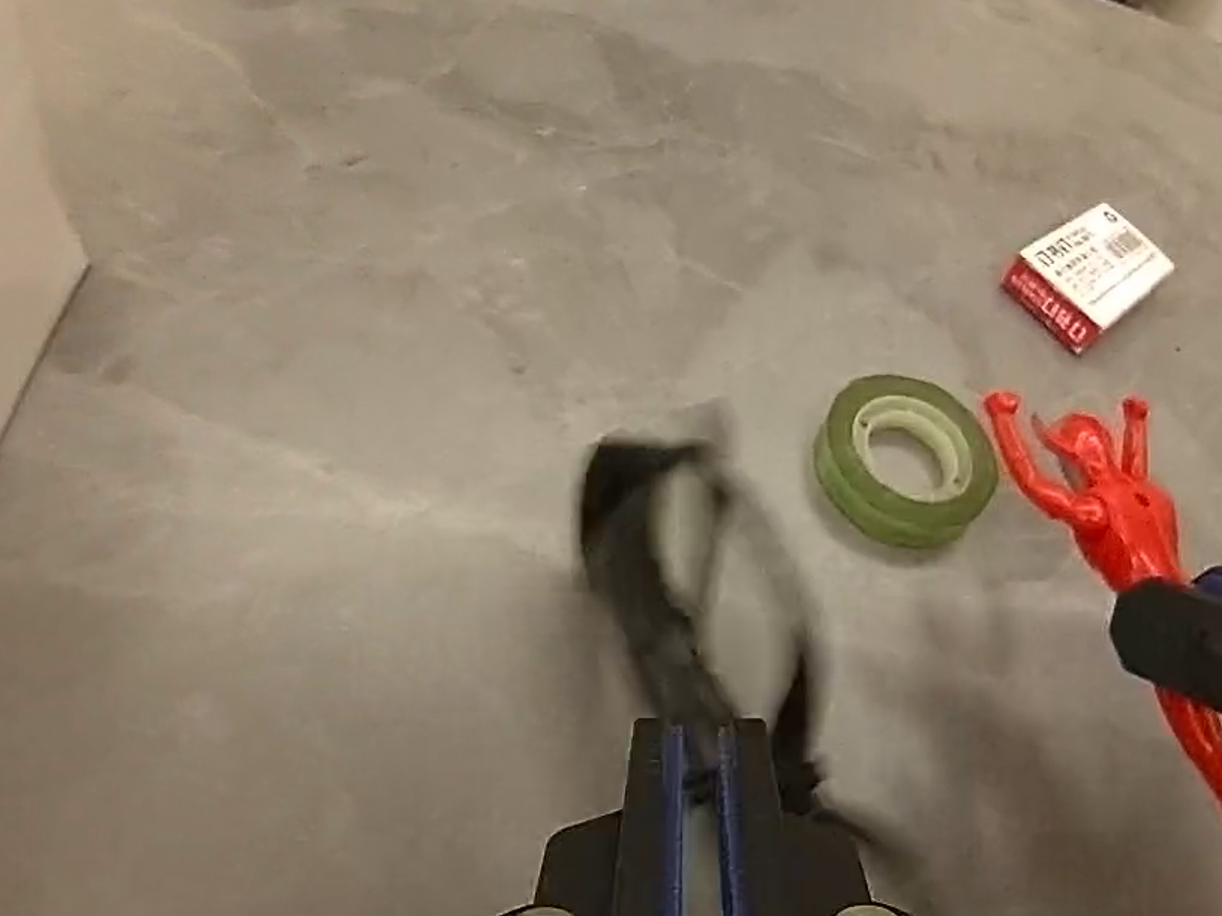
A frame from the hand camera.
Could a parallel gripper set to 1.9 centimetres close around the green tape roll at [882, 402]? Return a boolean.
False
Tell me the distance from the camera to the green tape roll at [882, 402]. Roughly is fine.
The depth is 24 centimetres.
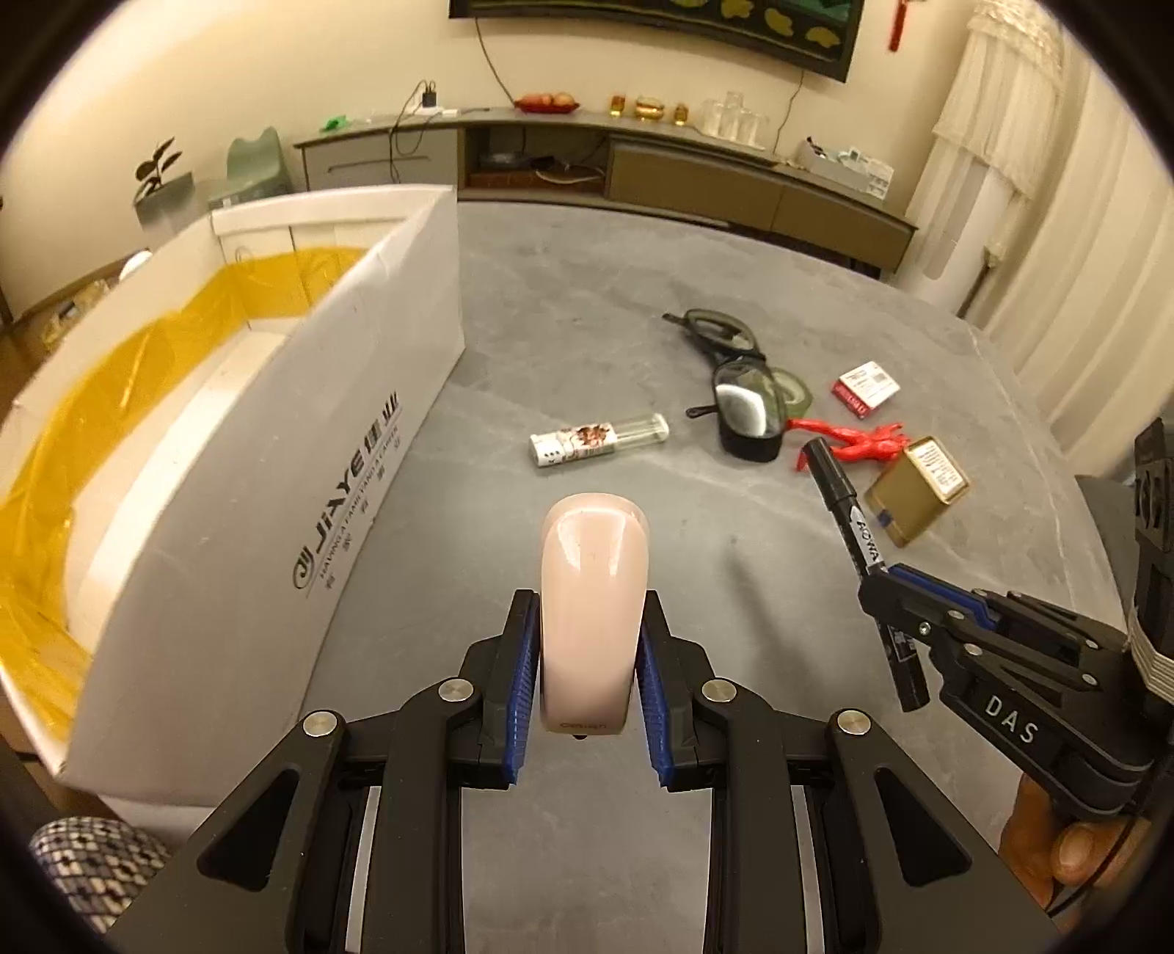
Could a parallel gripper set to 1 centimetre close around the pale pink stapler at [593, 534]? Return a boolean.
False
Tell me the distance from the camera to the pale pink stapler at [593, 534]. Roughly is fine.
The depth is 10 centimetres.
